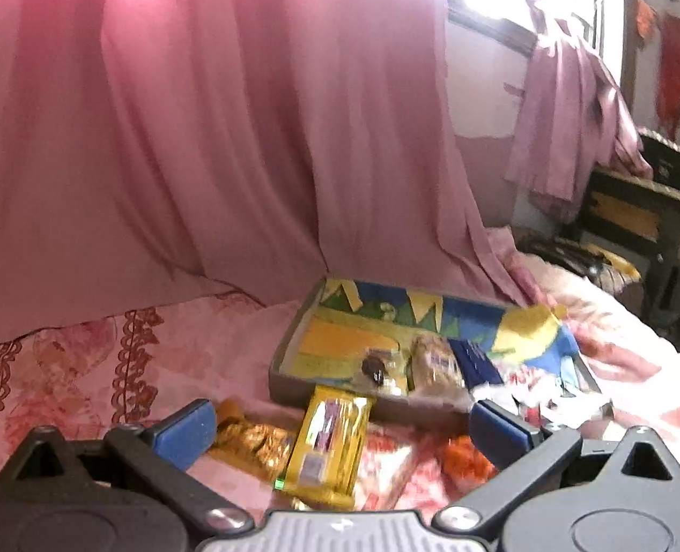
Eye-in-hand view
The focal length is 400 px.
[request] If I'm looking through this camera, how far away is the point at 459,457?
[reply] Around 29.6 centimeters.
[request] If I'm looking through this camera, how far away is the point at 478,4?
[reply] Around 72.5 centimeters.
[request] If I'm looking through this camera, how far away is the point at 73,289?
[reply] Around 45.2 centimeters.
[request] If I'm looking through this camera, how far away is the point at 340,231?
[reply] Around 70.1 centimeters.
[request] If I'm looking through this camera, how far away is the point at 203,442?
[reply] Around 11.7 centimeters.
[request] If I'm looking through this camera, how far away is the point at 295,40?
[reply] Around 52.7 centimeters.
